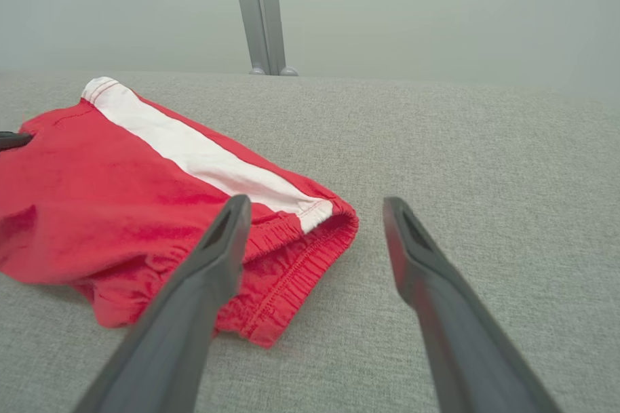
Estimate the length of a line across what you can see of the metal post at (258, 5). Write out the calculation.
Physical size ~ 7.8 cm
Edges: (240, 8), (279, 2)
Size in pixels = sqrt((279 - 240)**2 + (8 - 2)**2) = 39 px
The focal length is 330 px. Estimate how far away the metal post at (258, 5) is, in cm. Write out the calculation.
Depth = focal length * physical size / size in pixels = 330 * 7.8 / 39 = 66.0 cm
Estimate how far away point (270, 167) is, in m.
0.231
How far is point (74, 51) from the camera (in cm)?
77.4
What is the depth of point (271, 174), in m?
0.223
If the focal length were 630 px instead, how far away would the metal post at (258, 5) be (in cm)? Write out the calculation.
Depth = focal length * physical size / size in pixels = 630 * 7.8 / 39 = 126.0 cm
